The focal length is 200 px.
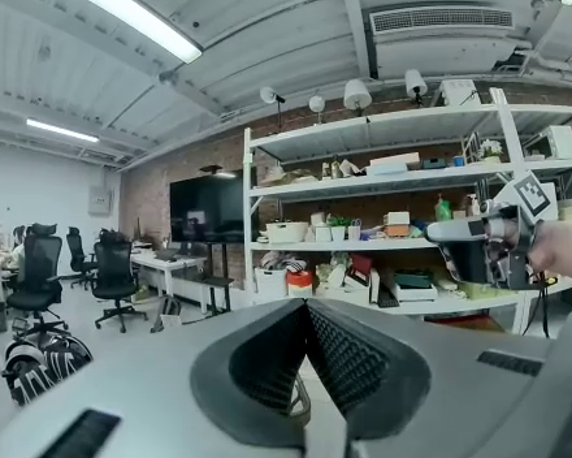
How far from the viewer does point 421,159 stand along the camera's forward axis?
4.926 ft

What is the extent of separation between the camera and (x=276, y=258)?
66.57 inches

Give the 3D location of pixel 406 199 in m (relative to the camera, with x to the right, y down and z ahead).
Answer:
(1.111, -0.251, 1.596)

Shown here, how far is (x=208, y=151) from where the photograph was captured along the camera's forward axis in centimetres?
269.9

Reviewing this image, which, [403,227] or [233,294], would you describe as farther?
[233,294]

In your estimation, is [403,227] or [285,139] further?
[285,139]

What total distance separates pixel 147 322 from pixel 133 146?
311.9 centimetres

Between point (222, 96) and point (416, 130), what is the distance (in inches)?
96.69

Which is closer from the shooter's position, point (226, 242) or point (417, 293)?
point (417, 293)

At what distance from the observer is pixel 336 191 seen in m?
1.671

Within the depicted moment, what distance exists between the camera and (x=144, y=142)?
330.1cm

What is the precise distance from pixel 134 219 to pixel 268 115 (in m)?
3.593

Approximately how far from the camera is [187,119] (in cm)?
278.0

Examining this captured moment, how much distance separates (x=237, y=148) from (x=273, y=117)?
639mm

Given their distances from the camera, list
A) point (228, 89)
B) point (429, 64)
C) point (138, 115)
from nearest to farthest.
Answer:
point (429, 64) < point (228, 89) < point (138, 115)

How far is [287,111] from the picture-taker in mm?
2119

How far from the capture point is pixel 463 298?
94.9 cm

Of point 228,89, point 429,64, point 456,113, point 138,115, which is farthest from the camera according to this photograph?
point 138,115

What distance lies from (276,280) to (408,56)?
2.253 metres

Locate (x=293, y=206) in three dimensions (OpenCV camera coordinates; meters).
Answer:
(0.074, -0.241, 2.072)

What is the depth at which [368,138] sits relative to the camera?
1437mm

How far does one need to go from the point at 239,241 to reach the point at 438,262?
6.060 ft

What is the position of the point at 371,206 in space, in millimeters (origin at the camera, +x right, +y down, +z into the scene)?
(808, -206, 1741)
